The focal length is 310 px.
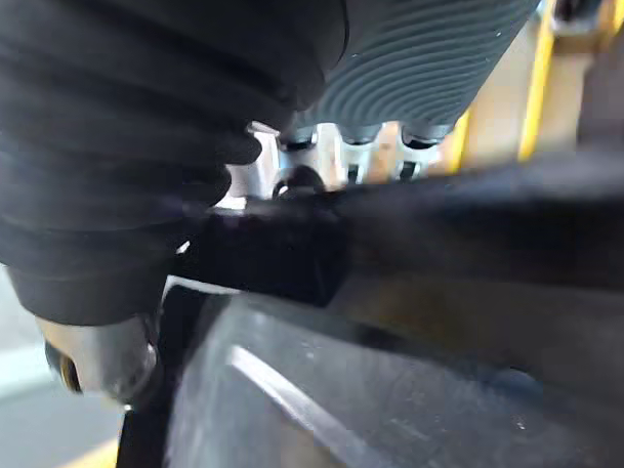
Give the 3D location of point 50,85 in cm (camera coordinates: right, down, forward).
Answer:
(-8.7, -5.0, 10.3)

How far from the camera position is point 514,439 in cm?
10.5

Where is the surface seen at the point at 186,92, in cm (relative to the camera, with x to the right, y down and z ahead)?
(-4.9, -5.6, 12.4)

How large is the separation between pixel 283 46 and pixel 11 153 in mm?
118

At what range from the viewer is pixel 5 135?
11.6 cm

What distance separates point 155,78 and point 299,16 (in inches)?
2.56

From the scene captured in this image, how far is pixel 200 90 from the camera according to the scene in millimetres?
125

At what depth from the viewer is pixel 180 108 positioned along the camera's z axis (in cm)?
12.6

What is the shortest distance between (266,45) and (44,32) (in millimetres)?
74

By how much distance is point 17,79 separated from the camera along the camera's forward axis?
10.0 centimetres

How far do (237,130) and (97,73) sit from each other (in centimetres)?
5.7

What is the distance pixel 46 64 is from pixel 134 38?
2.9 centimetres

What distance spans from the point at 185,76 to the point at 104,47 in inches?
1.05

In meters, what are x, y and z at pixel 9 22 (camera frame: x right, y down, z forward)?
(-0.094, -0.066, 0.094)

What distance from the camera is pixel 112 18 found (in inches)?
3.91

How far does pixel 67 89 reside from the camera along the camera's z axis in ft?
0.345

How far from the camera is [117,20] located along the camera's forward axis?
10.0 centimetres

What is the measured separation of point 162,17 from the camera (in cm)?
10.7
